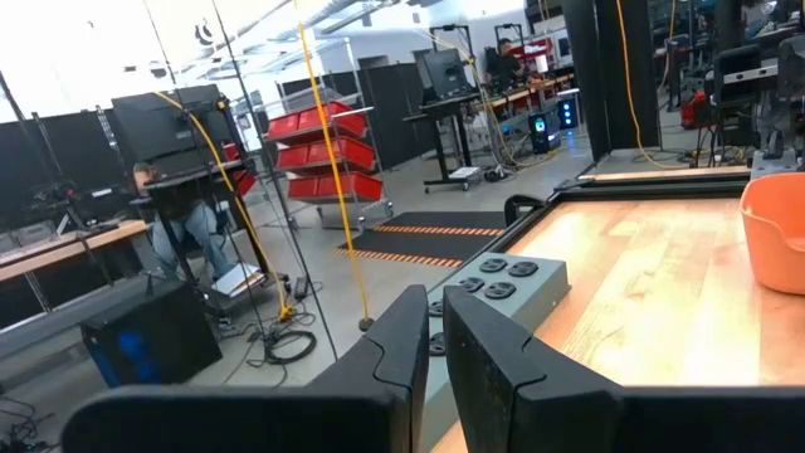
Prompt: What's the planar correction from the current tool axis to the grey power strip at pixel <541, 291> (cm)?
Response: Right: 13 centimetres, down: 15 centimetres

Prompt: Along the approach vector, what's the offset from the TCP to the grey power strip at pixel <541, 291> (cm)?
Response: 28 centimetres

